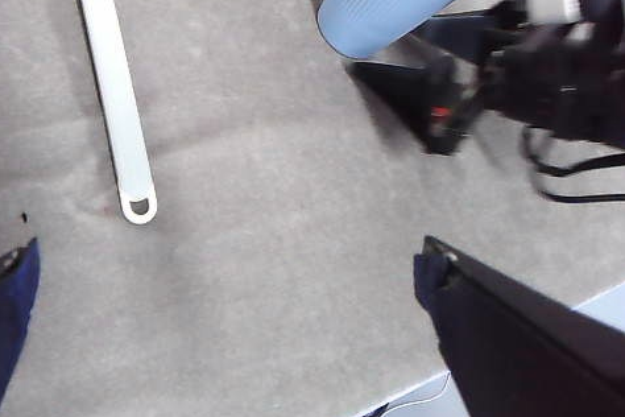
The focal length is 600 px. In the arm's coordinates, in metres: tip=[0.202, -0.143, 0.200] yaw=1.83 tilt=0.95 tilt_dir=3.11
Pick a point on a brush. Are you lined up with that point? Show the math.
Brush: pixel (108, 73)
Where the gripper would land if lowered straight down: (83, 387)
Error right in the picture: about -0.010 m (measured in the arm's xy plane; from this camera angle, the point appears right of the landing spot)
Error up in the picture: about 0.167 m
Picture right, in the arm's axes = (cos(yaw), sin(yaw)) = (cos(1.83), sin(1.83)) = (-0.256, 0.967)
Picture up, in the arm's axes = (-sin(yaw), cos(yaw)) = (-0.967, -0.256)
Move = error right * picture right + error up * picture up = -0.010 * (-0.256, 0.967) + 0.167 * (-0.967, -0.256) = (-0.159, -0.052) m
New position = tip + move = (0.202, -0.143) + (-0.159, -0.052) = (0.043, -0.195) m
Distance to move = sqrt((-0.159)^2 + (-0.052)^2) = 0.167 m
Lined up (within 0.02 m)? 0.167 >= 0.02, so no
